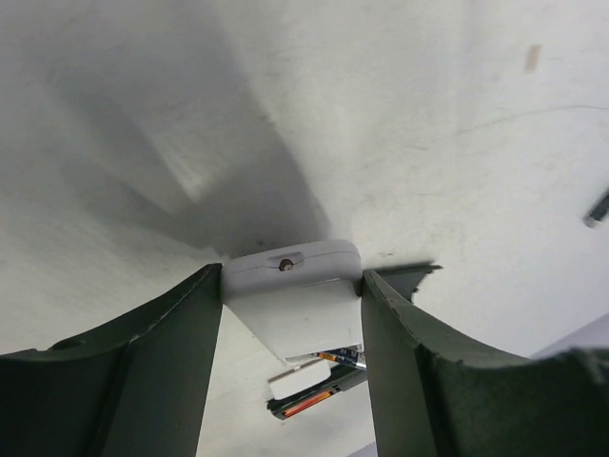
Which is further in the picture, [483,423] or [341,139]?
[341,139]

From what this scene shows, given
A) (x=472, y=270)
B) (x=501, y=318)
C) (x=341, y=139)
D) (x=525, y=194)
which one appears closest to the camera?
(x=341, y=139)

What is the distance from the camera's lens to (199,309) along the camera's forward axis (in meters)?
0.114

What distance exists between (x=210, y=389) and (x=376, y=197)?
0.177 metres

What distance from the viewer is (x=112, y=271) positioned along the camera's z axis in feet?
0.469

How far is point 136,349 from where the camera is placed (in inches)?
2.86

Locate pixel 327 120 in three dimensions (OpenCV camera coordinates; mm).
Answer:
(9, -39, 130)

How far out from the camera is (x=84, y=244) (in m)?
0.128

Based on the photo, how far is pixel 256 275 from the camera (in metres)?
0.132

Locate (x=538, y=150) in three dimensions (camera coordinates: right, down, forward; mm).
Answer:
(125, -44, 197)

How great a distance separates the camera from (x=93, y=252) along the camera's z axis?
0.436 feet

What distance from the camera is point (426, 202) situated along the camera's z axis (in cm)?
19.1

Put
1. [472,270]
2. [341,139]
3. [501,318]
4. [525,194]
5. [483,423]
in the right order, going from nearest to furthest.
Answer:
[483,423]
[341,139]
[525,194]
[472,270]
[501,318]

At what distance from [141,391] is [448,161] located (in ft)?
0.510

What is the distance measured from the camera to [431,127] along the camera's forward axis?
6.02 inches

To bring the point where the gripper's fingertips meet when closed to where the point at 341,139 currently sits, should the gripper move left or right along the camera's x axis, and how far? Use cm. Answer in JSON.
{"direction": "right", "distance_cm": 1.9}

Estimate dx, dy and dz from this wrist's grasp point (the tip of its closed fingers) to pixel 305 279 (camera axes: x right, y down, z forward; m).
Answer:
(0.006, -0.001, -0.019)

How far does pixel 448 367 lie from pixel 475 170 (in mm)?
155

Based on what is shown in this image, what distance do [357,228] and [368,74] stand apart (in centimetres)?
7.8

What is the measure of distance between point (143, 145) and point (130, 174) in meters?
0.011

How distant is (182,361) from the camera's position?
0.325ft

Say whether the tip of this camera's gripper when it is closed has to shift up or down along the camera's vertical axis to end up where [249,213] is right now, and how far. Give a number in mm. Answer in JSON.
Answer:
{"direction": "up", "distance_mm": 25}

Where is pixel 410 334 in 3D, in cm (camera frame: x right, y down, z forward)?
(2.4, 2.2, 8.2)

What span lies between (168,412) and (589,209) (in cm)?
32.3

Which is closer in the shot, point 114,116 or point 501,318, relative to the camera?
point 114,116

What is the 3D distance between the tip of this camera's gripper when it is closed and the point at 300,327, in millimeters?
31

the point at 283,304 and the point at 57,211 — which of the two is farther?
the point at 283,304
